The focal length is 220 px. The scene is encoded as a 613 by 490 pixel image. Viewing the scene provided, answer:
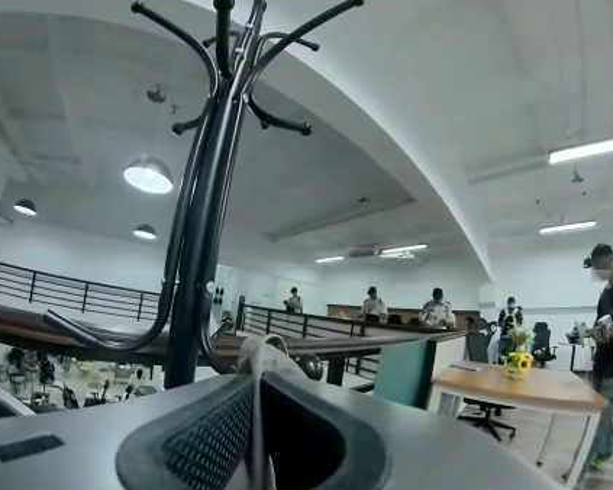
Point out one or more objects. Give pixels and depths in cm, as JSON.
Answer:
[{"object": "rack", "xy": [206, 186], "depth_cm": 21.1}]

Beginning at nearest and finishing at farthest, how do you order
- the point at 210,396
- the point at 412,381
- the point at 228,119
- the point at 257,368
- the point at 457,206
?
1. the point at 210,396
2. the point at 257,368
3. the point at 228,119
4. the point at 412,381
5. the point at 457,206

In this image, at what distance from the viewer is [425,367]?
114.1 cm

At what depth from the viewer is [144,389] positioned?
3753 mm

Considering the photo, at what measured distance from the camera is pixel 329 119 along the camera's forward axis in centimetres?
121.3

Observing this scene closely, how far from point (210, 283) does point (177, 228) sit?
0.068 metres

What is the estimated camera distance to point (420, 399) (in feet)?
3.582

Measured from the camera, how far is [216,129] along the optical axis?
231 millimetres

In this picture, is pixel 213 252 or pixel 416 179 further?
pixel 416 179

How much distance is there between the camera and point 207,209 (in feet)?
0.677

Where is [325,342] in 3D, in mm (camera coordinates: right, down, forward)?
(83, 376, 811)

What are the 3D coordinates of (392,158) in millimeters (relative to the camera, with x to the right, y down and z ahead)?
(606, -598, 1501)

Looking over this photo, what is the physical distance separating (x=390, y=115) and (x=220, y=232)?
1.635 meters

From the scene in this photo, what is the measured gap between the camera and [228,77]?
9.44 inches

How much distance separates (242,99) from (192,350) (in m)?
0.306

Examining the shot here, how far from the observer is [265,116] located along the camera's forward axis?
290 millimetres

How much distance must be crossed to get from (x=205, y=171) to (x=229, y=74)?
142 mm

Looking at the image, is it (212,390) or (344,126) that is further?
(344,126)
